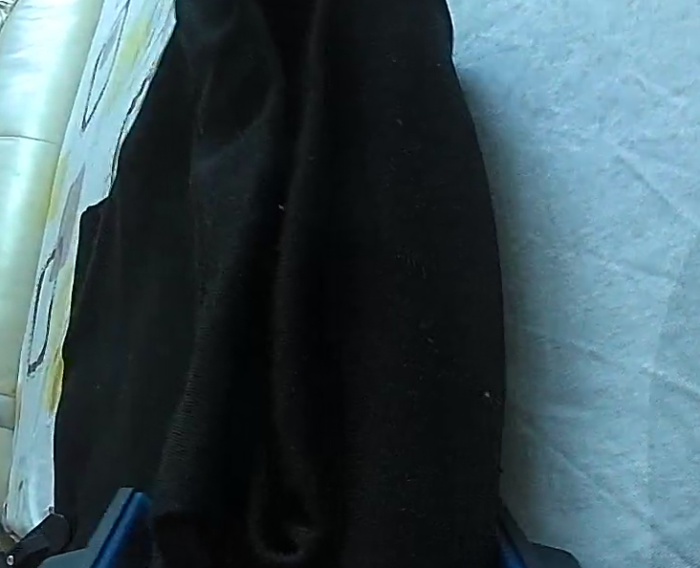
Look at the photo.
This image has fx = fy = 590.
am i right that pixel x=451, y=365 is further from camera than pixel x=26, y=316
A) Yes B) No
B
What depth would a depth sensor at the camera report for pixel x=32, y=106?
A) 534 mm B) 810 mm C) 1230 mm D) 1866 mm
C
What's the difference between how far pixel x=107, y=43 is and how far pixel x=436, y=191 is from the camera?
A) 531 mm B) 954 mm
B
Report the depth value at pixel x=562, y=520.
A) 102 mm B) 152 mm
A
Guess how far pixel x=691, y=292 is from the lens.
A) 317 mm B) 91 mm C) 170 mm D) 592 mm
B
